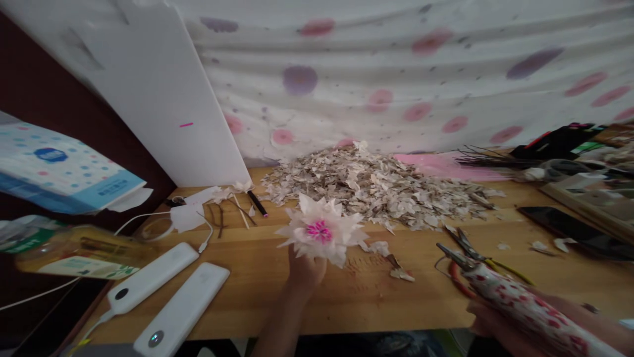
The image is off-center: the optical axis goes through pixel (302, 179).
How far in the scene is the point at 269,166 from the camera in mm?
675

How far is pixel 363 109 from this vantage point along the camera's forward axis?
494 mm

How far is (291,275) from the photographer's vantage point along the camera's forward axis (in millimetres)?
240

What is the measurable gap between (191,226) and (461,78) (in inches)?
36.59

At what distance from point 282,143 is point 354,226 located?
493mm

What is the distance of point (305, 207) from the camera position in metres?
0.196

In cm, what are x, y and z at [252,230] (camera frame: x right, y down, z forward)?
(-13.4, 17.9, 41.5)

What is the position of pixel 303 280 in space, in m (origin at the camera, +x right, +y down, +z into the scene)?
(0.002, 0.194, 0.226)

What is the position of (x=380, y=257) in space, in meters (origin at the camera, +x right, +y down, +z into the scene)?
(0.163, 0.218, 0.328)

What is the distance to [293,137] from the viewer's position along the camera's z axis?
0.565 metres

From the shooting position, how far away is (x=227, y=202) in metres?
0.505

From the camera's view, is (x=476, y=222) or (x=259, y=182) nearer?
(x=476, y=222)

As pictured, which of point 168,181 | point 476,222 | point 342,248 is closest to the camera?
point 342,248

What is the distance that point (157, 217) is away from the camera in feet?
1.608

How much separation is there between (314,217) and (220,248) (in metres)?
0.335

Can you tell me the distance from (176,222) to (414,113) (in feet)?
2.841

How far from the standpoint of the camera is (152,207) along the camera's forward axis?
52.1 cm

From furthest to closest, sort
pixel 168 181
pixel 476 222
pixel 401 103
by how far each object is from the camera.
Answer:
pixel 168 181 > pixel 401 103 > pixel 476 222

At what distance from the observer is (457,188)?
17.80 inches

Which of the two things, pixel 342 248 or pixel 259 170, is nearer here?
pixel 342 248

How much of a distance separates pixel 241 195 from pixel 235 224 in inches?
5.27

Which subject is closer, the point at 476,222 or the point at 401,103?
the point at 476,222

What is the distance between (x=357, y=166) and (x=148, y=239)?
0.644 meters
